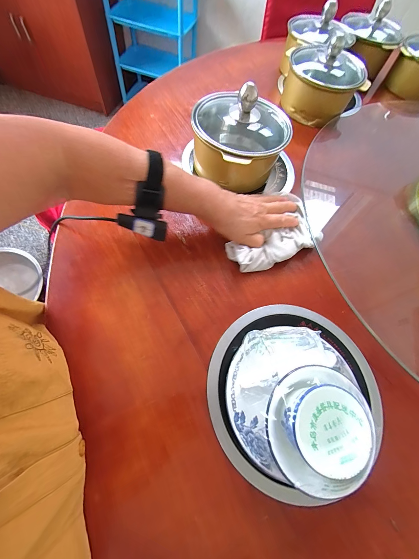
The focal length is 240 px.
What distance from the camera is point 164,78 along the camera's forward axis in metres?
0.575

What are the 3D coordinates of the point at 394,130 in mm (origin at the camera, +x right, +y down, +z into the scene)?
(587, -470, 765)

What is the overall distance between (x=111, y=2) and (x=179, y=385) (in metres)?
2.064

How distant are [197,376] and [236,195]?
255 millimetres

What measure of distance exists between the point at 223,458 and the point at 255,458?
1.39 inches

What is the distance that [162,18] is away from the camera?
1402mm

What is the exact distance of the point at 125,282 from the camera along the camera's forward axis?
344 mm

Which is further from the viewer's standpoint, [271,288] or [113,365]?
[271,288]

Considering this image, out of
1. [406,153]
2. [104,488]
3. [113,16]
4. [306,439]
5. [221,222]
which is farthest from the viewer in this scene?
[113,16]

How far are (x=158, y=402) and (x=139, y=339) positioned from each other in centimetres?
7.8

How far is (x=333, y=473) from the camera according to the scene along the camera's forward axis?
20.9 cm

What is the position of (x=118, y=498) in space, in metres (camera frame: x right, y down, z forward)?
(-0.090, 0.219, 0.241)

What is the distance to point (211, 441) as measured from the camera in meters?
0.267

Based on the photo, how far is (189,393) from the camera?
0.946ft

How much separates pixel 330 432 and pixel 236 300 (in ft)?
0.603

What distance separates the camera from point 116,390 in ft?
0.929

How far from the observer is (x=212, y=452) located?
0.861 ft

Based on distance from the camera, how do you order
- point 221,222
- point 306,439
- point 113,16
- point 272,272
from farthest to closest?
1. point 113,16
2. point 272,272
3. point 221,222
4. point 306,439

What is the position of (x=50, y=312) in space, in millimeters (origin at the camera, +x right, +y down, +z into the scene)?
(-206, 43, 313)

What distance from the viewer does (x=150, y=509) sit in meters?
0.239

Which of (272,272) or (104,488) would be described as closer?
(104,488)

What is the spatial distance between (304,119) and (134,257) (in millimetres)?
511

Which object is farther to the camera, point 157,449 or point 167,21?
point 167,21
